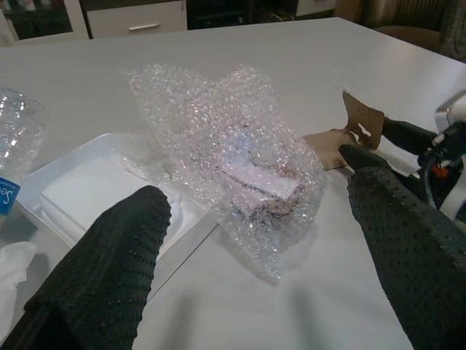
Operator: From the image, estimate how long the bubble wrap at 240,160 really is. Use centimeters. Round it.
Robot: 19cm.
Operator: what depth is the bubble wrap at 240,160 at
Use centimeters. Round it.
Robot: 26cm.
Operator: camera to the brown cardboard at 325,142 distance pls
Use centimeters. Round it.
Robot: 34cm.
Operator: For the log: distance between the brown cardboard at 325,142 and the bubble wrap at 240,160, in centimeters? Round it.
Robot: 13cm.
